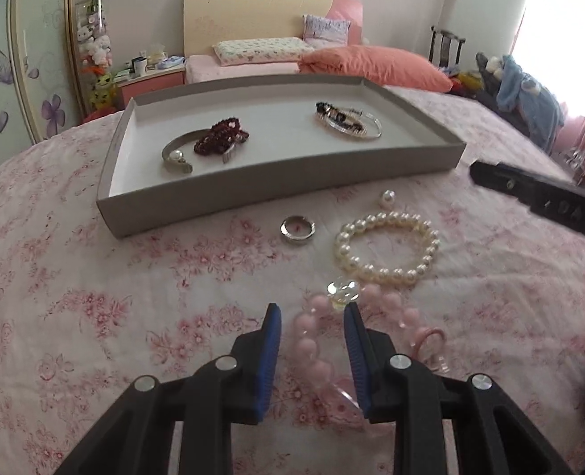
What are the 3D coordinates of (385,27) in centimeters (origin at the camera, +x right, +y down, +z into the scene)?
(86.8, -208.8, 200.1)

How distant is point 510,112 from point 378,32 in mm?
1498

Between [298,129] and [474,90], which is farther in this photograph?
[474,90]

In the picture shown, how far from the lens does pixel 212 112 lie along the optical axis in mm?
292

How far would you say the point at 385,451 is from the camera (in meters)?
0.09

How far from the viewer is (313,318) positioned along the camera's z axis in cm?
13.7

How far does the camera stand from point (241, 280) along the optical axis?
15.2cm

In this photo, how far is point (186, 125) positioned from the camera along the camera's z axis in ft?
0.88

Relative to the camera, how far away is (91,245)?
15.8 centimetres

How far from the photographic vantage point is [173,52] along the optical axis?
156.7 centimetres

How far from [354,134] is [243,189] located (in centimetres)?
15.0

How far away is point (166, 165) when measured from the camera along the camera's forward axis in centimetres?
21.4

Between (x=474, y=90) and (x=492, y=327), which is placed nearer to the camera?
(x=492, y=327)

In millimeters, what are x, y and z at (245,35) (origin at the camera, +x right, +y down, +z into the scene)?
(-390, -1528, 1641)

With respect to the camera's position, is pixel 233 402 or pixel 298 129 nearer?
pixel 233 402

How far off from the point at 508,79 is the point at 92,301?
7.410 ft

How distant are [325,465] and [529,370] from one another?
0.14 meters

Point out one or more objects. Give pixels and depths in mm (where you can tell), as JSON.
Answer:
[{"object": "pink bead bracelet", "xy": [314, 351]}, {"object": "grey tray", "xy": [269, 182], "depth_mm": 182}, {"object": "silver ring", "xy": [297, 230]}, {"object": "single pearl earring", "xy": [388, 198], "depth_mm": 201}, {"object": "clear faceted charm", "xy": [343, 293]}, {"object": "floral bedspread", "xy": [91, 311], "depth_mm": 127}]
